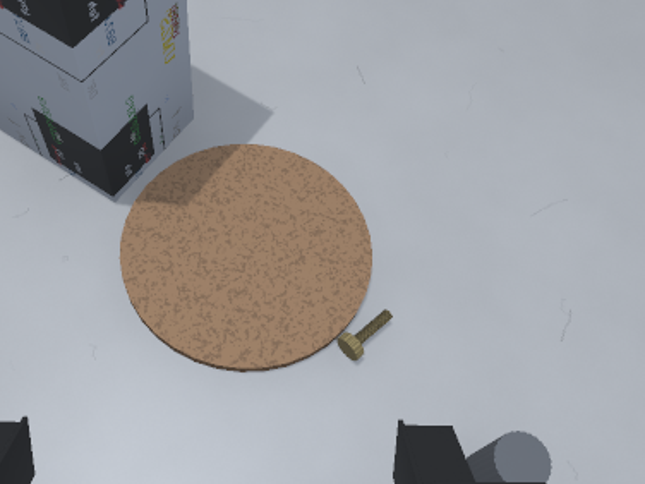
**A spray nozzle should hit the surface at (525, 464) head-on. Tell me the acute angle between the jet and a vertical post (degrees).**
Roughly 0 deg

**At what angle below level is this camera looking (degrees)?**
Roughly 61 deg

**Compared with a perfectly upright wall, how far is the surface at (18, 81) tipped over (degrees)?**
Roughly 0 deg

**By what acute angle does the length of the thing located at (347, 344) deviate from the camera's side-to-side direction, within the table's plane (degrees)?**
Roughly 43 deg

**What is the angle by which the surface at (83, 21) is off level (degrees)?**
Roughly 90 deg

